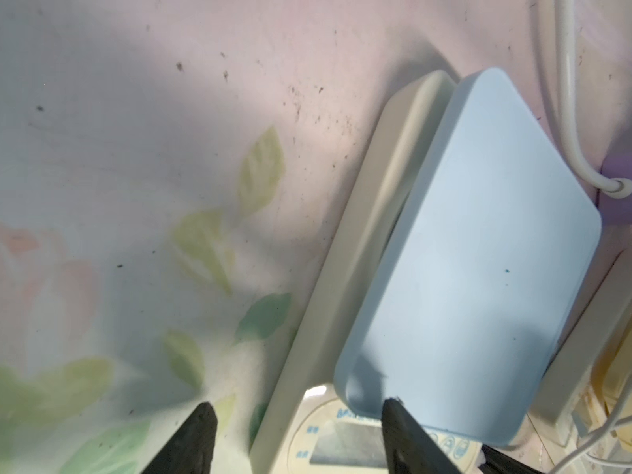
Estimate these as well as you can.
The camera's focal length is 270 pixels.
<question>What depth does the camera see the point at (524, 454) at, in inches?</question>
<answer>Depth: 8.7 in.</answer>
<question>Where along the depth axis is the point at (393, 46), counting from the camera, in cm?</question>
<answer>Estimated at 11.8 cm.</answer>
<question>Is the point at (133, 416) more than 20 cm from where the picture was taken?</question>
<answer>nope</answer>
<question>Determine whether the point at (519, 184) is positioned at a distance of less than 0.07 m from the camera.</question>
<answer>nope</answer>
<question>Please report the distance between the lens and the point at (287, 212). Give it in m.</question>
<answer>The camera is 0.104 m from the point at (287, 212).</answer>
